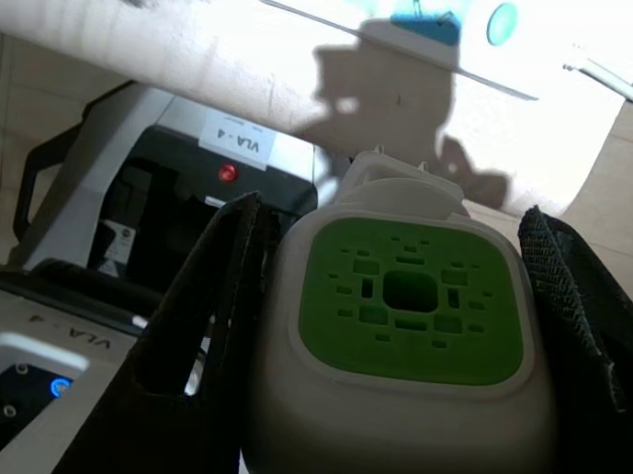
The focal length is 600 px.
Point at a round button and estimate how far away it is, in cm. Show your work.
Pixel: (503, 22)
Edges: (492, 44), (512, 3)
Apparent span = √((512 - 492)² + (44 - 3)²) = 46 px
True span ≈ 2.2 cm
Depth = focal length · true span / apparent span = 600 · 2.2 / 46 = 28.7 cm
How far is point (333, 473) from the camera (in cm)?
7.6
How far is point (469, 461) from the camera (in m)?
0.07
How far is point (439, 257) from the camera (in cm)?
9.3
